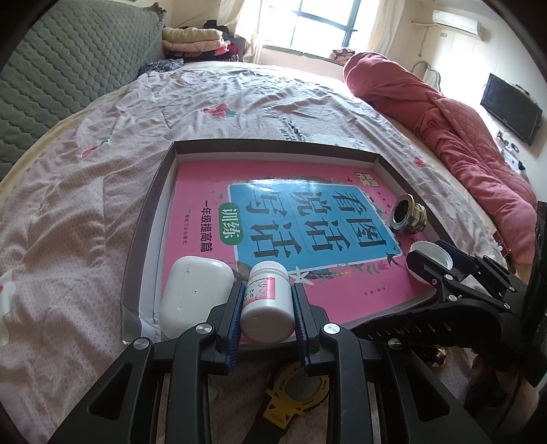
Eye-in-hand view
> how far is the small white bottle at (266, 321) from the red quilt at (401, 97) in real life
41.7 inches.
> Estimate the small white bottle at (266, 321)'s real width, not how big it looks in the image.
0.9 inches.
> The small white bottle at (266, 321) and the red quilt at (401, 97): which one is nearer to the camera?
The small white bottle.
